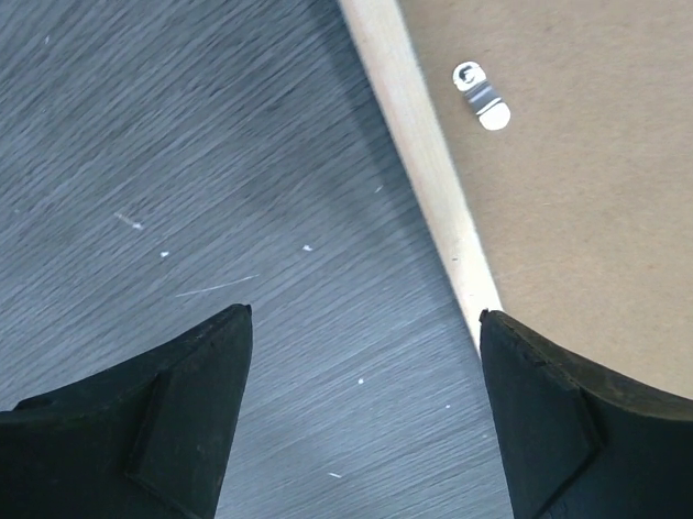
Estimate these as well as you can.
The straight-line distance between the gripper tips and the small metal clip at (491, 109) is 3.1 in.
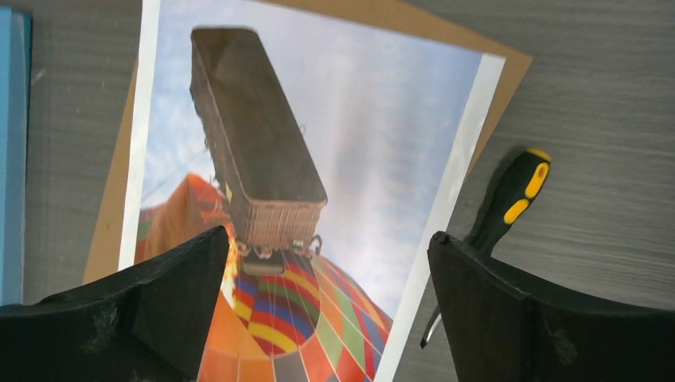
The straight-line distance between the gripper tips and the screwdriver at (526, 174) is 7.9 in.
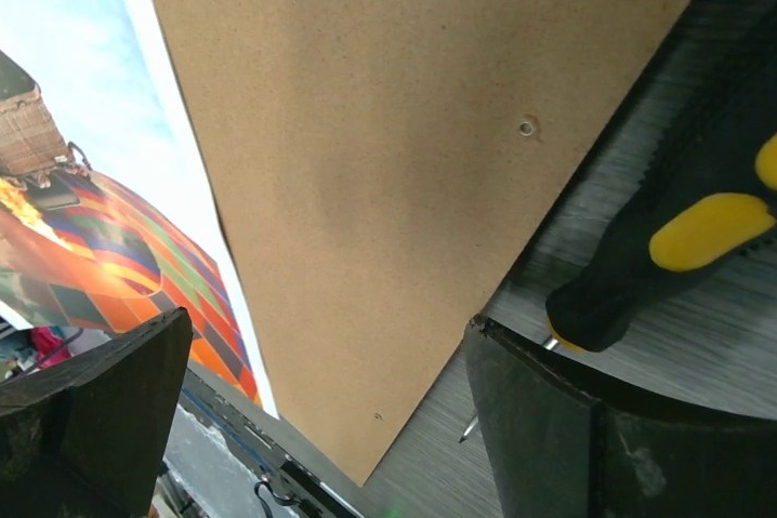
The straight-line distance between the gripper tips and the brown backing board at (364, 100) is 2.7 in.
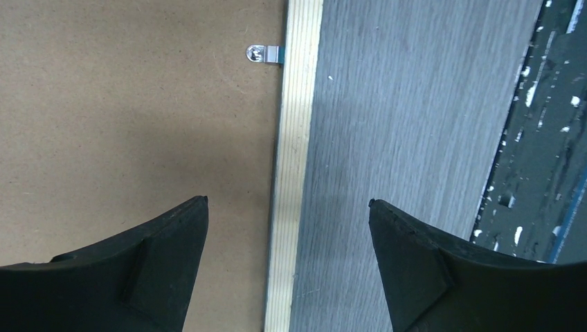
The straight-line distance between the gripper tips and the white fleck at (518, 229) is 6.3 in.
